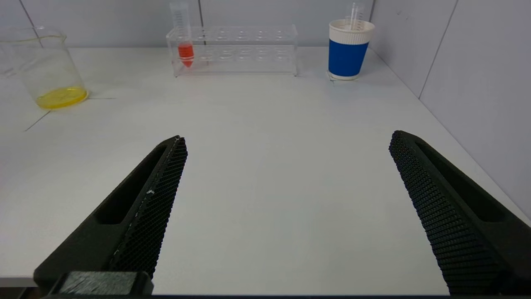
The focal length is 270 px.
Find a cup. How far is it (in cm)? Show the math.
Location: (349, 40)
Edges: (347, 79), (351, 30)
Size in the image = sqrt((351 - 347)^2 + (79 - 30)^2) = 49 px
True size ≈ 8.7 cm
Distance = focal length * true size / size in the image = 270 * 8.7 / 49 = 47.9 cm
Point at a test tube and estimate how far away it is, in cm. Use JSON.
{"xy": [179, 13], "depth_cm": 48.2}
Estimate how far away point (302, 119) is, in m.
0.399
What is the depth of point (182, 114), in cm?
41.0
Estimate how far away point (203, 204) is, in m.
0.276
